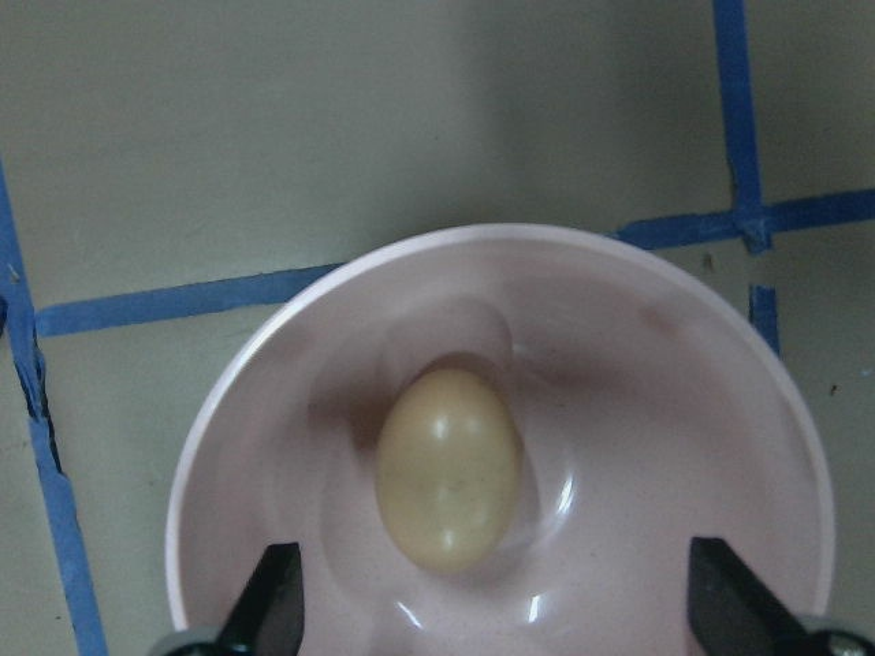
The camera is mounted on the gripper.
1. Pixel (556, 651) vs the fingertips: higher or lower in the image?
Lower.
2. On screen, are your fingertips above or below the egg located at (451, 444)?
Below.
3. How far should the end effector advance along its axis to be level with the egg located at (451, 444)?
Approximately 1.5cm.
